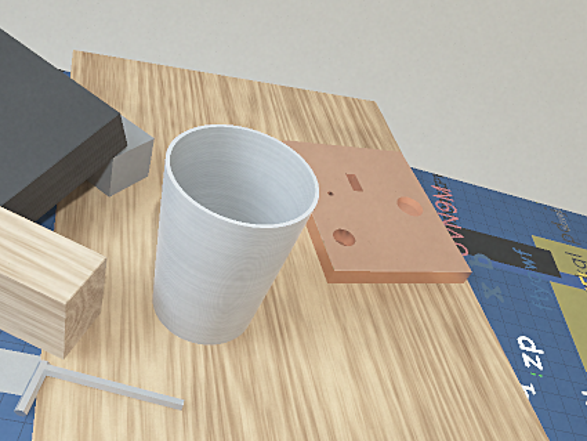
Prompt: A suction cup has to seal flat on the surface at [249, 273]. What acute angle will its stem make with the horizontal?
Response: 4 degrees

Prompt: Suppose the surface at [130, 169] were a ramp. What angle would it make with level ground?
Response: 90 degrees

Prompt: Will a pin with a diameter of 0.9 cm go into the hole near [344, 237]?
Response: yes

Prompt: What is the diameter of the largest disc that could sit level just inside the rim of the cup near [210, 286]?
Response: 7.1 cm

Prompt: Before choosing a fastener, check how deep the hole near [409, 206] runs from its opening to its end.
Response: 0.6 cm

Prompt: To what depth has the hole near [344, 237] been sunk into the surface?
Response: 1.2 cm

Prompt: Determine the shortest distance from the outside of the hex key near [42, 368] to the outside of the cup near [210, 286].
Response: 3.7 cm

